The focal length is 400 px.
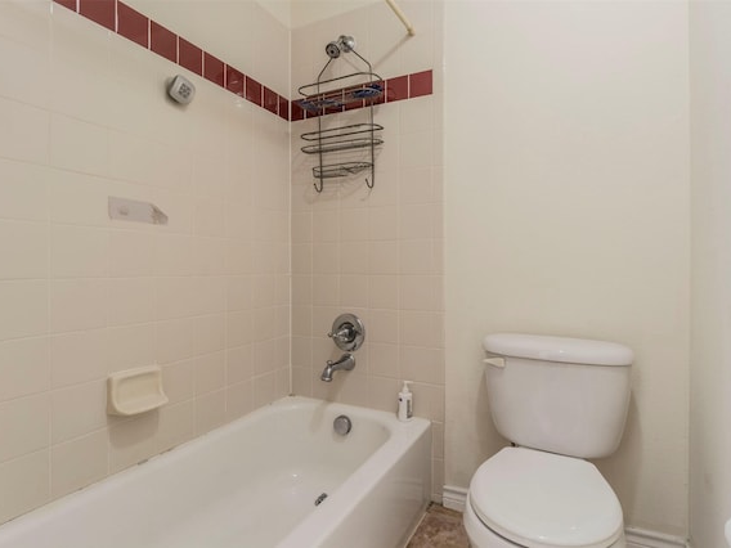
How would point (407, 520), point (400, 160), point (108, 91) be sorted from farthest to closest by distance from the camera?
point (400, 160)
point (407, 520)
point (108, 91)

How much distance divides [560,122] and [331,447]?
5.13 ft

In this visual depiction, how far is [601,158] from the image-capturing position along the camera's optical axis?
54.1 inches

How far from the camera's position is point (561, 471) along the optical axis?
112 centimetres

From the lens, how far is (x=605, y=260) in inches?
53.9

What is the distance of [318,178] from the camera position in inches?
73.0

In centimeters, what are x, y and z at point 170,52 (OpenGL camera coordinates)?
(-64, 73, -133)

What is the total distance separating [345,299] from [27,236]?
110 centimetres

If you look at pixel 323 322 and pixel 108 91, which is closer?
pixel 108 91

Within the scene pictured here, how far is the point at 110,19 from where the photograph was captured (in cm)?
117

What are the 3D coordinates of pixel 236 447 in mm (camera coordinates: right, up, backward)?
(-490, -657, -1542)

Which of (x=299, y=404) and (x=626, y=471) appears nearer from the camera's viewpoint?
(x=626, y=471)

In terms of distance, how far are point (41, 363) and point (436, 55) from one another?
65.4 inches

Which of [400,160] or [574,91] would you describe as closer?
[574,91]

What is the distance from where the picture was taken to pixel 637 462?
1360mm

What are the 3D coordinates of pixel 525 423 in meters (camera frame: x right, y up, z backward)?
(0.52, -0.49, -1.31)

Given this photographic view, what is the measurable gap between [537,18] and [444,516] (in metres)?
1.92

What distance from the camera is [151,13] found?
1275 mm

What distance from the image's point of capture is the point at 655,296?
1309 mm

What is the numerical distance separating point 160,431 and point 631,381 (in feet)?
5.11

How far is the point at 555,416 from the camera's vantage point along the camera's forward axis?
1.26 meters

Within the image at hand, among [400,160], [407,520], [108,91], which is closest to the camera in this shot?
[108,91]

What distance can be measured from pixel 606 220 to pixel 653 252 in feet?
0.57
